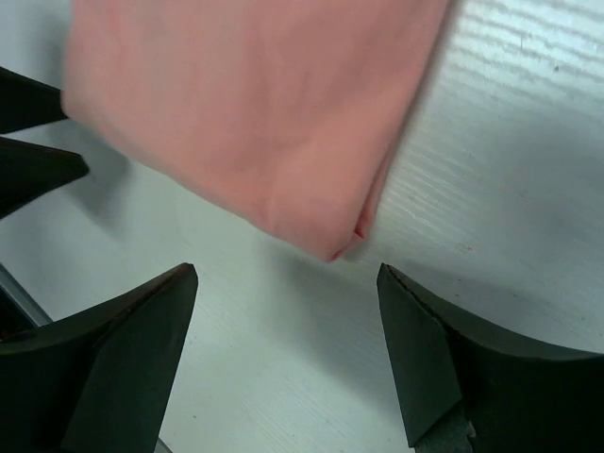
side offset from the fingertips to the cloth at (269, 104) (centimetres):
0.8 left
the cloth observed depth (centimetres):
15.7
